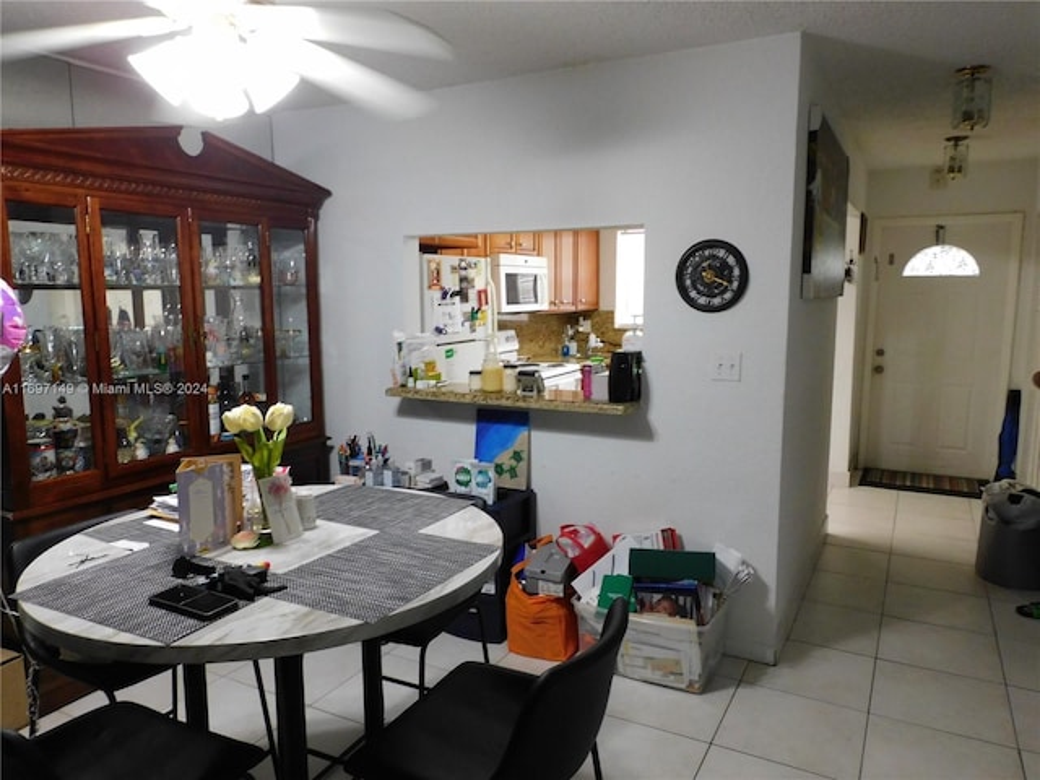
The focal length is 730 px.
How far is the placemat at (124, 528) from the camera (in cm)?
211.3
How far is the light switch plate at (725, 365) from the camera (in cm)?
289.6
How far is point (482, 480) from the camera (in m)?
3.262
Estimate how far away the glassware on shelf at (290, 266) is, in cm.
370.9
